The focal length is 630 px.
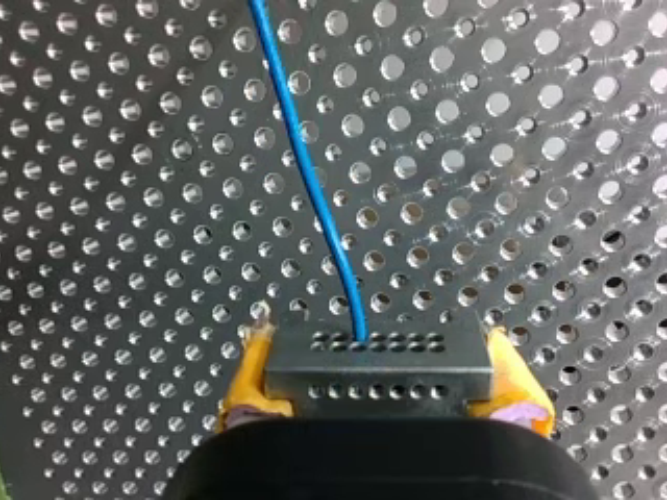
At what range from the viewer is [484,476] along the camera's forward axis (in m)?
0.074

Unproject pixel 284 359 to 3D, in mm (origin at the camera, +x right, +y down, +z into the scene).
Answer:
(-9, 20, 116)

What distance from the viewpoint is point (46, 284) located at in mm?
331

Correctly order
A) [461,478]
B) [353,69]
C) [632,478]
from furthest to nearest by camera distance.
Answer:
[632,478]
[353,69]
[461,478]

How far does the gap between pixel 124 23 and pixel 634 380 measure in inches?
10.58

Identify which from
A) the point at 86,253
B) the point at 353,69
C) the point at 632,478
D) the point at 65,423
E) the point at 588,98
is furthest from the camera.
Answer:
the point at 65,423

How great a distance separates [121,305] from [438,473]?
277 mm

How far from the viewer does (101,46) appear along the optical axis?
0.934 feet

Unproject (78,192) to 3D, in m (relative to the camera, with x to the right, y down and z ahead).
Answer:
(-0.122, -0.027, 0.310)

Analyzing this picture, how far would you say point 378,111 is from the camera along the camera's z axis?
26.1 cm

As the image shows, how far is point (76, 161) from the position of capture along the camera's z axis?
0.305 meters

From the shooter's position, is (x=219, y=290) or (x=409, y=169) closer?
(x=409, y=169)

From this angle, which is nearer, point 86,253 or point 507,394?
point 507,394

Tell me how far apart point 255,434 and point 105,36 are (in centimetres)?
24.8

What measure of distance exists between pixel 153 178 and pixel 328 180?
84 mm

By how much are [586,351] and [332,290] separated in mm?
116

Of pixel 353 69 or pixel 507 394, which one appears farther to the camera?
pixel 353 69

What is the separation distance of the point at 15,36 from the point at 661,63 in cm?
27.3

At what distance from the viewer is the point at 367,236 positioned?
27.8cm

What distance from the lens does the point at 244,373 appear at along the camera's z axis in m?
0.122

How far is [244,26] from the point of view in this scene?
0.265 metres

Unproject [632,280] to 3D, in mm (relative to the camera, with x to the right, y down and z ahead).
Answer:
(123, 12, 253)

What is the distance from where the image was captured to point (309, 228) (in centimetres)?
28.4
